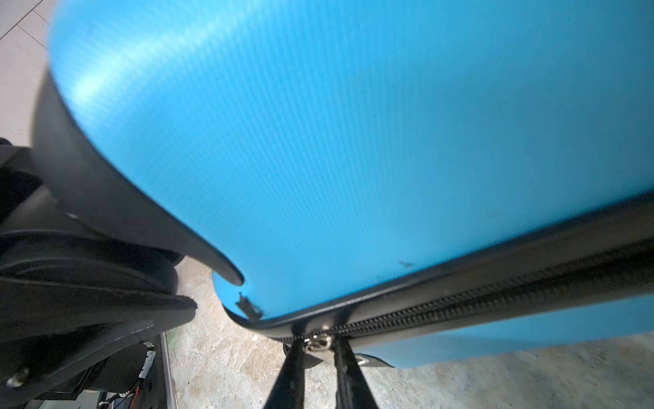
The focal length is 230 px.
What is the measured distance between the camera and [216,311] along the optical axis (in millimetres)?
356

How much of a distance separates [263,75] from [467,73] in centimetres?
3.6

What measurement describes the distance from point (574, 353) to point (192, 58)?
0.694ft

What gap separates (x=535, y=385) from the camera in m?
0.130

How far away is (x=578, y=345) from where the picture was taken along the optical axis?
128 mm

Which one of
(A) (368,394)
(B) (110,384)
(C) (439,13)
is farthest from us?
(B) (110,384)

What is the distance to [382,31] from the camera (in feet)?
0.123

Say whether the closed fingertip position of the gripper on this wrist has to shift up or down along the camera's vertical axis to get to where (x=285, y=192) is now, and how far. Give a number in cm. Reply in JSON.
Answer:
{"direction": "up", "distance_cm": 5.6}

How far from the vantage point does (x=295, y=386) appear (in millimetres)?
66

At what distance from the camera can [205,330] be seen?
1.146 feet

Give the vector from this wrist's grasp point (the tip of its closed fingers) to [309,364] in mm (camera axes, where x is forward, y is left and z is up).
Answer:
(65, 3, -43)

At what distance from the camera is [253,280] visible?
0.257 feet

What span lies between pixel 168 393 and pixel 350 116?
16.91 inches

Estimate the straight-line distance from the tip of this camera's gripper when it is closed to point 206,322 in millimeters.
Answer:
327

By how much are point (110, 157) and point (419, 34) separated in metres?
0.063

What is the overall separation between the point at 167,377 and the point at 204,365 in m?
0.089

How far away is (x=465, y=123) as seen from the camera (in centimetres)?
4.2

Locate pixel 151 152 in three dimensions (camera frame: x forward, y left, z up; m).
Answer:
(0.047, 0.034, 0.013)

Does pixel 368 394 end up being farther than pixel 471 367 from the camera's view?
No

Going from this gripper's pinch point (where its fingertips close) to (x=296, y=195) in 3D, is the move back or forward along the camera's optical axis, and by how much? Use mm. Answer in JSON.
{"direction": "back", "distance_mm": 44}

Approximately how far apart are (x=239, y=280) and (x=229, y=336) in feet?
0.911

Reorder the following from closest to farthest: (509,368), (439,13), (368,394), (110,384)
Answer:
(439,13)
(368,394)
(509,368)
(110,384)

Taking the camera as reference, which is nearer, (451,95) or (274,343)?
(451,95)

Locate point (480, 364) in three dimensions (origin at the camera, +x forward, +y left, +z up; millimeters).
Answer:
(147, -107, -87)

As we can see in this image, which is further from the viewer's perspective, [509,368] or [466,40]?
[509,368]

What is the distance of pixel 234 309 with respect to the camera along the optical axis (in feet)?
0.308

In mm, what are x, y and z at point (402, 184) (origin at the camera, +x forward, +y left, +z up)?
(47, -18, 7)
